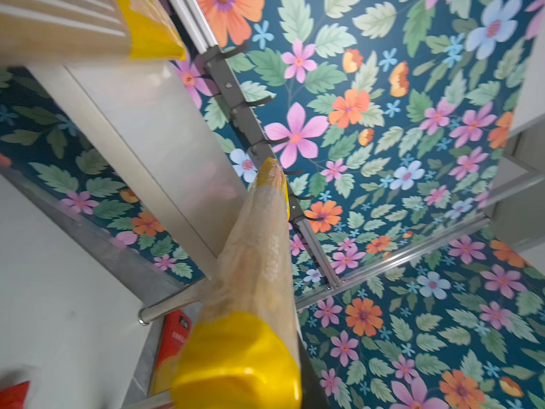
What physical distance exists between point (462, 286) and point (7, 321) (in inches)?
40.15

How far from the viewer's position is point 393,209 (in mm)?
706

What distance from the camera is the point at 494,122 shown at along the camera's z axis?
0.571m

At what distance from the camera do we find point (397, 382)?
0.228 feet

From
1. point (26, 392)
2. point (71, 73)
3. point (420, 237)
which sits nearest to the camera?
point (71, 73)

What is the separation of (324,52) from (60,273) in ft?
1.717

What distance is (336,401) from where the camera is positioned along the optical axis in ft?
2.323

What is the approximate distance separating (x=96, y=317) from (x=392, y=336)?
30.92 inches

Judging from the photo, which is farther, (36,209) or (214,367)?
(36,209)

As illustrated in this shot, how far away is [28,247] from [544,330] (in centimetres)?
109.7

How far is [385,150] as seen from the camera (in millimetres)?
563

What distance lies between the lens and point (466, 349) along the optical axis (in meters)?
0.659

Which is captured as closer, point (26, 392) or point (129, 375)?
point (26, 392)

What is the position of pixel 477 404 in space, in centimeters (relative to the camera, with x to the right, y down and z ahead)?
(50.4, 46.1, 59.2)

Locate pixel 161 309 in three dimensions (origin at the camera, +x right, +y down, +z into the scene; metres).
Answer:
(-0.199, 0.175, 0.416)

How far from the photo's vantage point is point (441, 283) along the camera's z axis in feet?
2.542

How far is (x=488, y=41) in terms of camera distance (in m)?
0.450

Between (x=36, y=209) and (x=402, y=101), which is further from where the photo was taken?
(x=402, y=101)

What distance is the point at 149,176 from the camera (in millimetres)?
133

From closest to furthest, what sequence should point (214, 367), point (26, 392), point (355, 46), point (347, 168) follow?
point (214, 367) → point (26, 392) → point (355, 46) → point (347, 168)

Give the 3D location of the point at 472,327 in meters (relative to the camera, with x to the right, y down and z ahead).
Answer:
(0.565, 0.324, 0.681)

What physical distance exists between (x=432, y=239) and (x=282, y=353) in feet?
3.141

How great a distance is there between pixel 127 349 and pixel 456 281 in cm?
90.2
